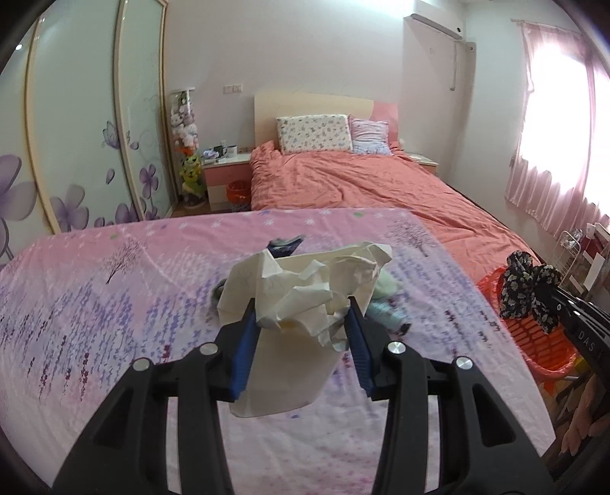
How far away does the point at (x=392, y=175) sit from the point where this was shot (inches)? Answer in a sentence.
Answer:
It's 61.8 in away.
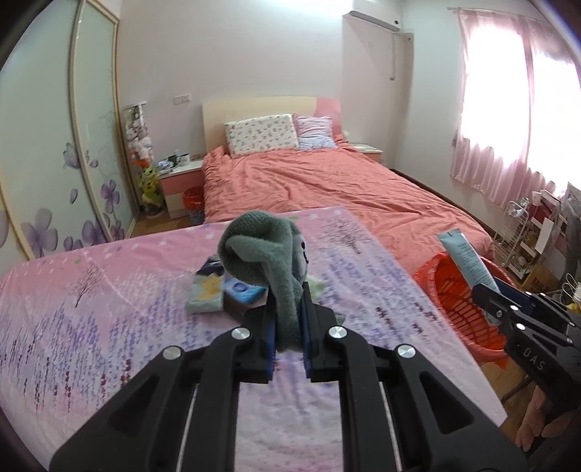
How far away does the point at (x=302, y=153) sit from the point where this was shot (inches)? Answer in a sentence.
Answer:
It's 75.5 in away.
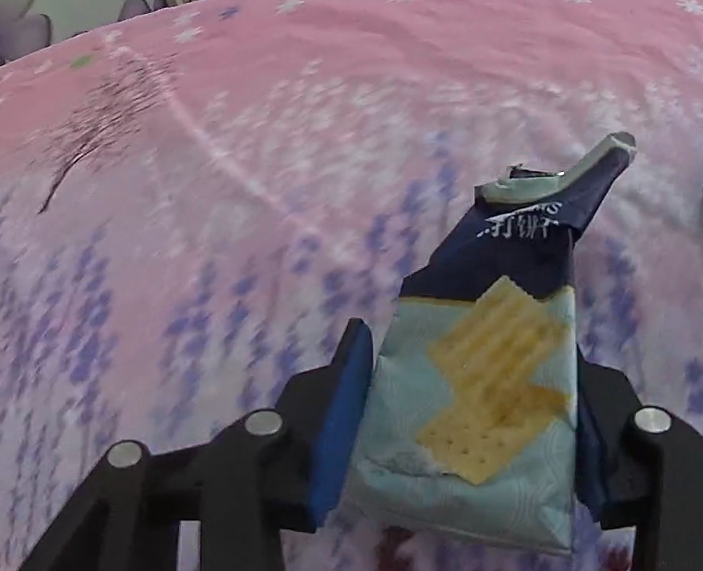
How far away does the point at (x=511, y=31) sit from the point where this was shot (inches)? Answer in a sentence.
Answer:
It's 8.4 in away.
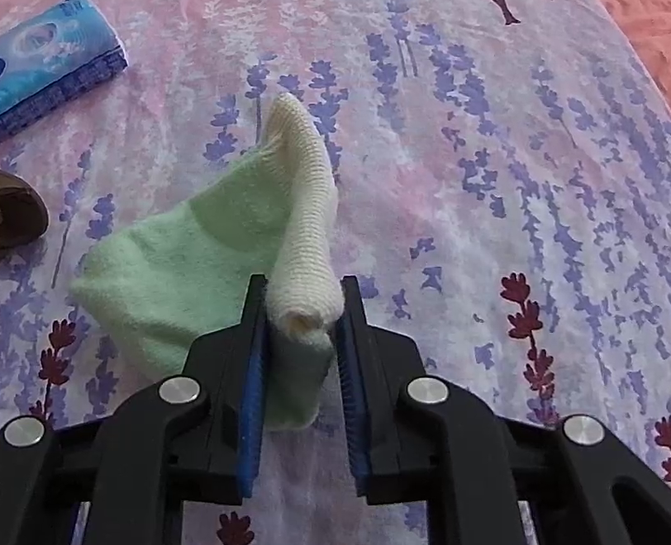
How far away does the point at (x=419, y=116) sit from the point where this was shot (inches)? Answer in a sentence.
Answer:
It's 6.5 in away.
